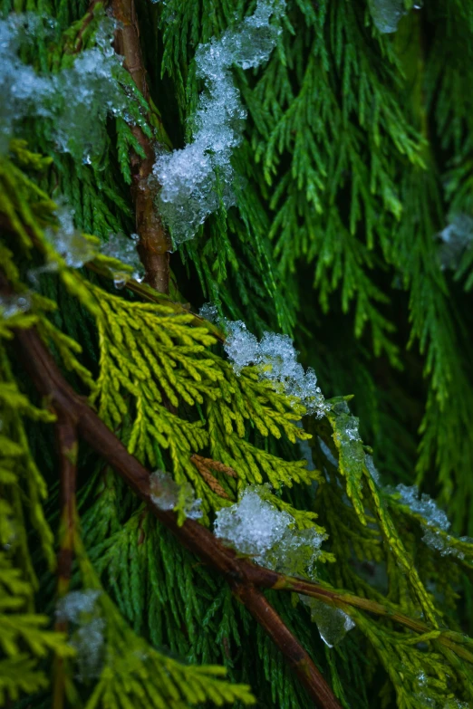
The true length of the clump of ice located at [267, 533], not its pixel size, is 3.8 cm.
From the viewpoint of this photo, the clump of ice located at [267, 533] is 31.7 cm away.
